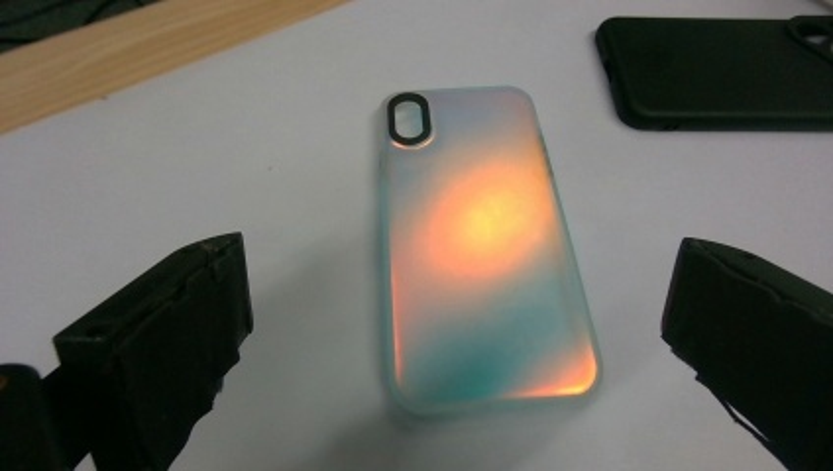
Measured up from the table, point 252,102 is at 0.0 cm.
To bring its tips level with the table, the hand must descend 5.5 cm.
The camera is 15.8 cm above the table.
